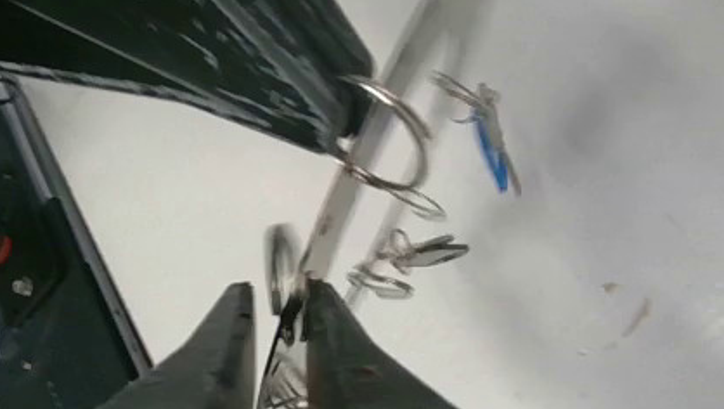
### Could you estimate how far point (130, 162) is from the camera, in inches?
Maybe 19 in.

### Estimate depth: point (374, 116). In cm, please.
About 13 cm from the camera.

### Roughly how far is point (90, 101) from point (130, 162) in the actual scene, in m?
Just about 0.07 m.

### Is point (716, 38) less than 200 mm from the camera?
No.

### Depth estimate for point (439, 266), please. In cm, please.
About 36 cm.

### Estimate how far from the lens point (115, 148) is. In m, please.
Roughly 0.50 m from the viewpoint.

